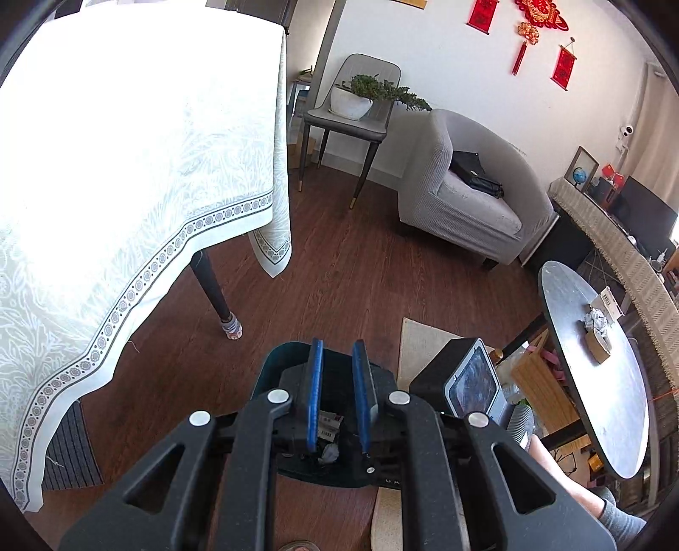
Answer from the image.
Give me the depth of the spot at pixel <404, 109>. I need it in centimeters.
127.2cm
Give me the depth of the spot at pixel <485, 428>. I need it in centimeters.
6.2cm
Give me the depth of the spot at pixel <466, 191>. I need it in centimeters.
101.2cm
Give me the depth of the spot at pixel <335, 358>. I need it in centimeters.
43.7cm
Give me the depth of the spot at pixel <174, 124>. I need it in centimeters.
16.1cm
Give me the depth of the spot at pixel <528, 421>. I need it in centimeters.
15.2cm
